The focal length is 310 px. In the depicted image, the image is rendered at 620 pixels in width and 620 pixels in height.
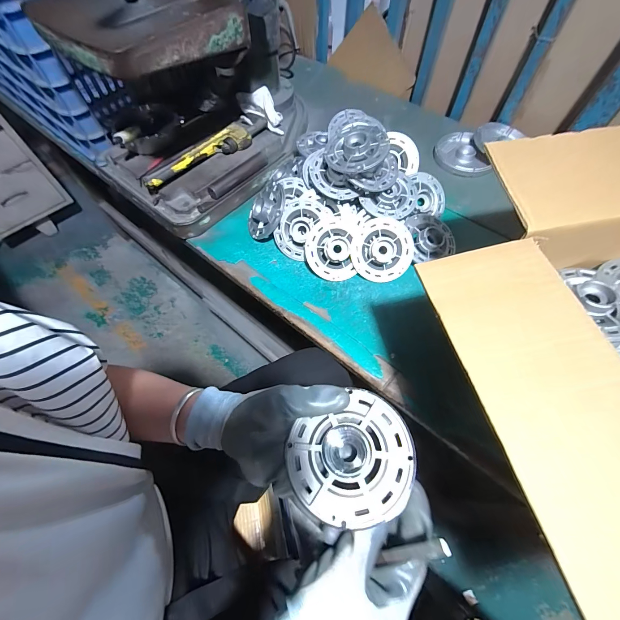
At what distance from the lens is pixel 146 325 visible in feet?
4.33

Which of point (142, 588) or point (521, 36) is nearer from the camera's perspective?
point (142, 588)

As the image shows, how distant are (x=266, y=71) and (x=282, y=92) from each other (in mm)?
58

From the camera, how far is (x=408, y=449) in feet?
0.86

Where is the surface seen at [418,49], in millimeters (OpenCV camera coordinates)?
(286, -686, 804)

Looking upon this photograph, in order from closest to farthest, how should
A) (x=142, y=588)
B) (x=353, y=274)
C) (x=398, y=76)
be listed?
(x=142, y=588) < (x=353, y=274) < (x=398, y=76)

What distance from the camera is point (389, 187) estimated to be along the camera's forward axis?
0.55m

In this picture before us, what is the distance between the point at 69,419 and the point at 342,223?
461mm

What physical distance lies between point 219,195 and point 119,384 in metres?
0.42

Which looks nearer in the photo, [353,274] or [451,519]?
[353,274]

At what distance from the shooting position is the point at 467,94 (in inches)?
30.42

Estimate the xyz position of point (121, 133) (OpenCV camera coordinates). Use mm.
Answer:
(-367, -344, 595)

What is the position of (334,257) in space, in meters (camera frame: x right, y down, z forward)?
(0.044, -0.093, 0.541)

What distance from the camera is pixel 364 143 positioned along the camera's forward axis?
51.4 cm

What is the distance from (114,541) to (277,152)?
0.70m

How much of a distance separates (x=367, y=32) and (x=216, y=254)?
0.75m

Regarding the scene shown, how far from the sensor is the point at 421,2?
736mm

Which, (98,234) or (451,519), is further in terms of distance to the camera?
(98,234)

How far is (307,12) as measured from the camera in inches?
34.09

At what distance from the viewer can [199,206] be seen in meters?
0.60

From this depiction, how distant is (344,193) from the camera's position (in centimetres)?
55.6

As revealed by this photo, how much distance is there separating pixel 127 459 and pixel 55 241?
5.827 feet

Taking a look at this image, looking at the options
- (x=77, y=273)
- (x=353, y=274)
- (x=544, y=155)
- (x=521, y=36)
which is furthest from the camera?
(x=77, y=273)
